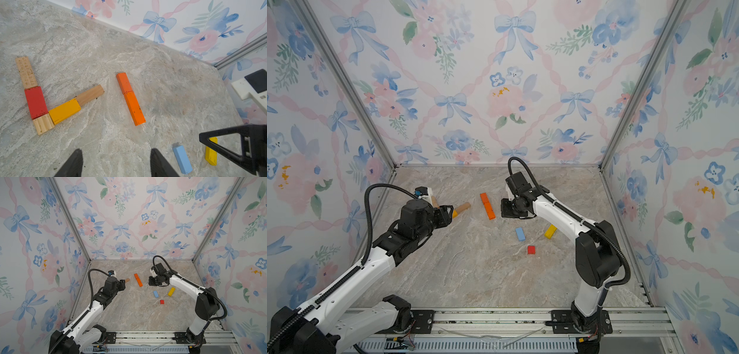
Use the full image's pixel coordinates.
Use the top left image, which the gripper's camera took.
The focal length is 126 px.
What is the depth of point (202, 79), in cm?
60.4
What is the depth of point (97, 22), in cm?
46.6
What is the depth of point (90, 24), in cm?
44.4
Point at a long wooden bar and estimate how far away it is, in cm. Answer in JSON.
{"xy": [26, 72], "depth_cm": 27.0}
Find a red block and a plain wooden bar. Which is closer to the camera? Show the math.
Red block: at (36, 102), depth ≈ 25.2 cm
Plain wooden bar: at (90, 95), depth ≈ 31.1 cm
Depths: 25.2 < 31.1
Closer to the camera: red block
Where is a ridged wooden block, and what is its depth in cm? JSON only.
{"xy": [42, 126], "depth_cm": 24.0}
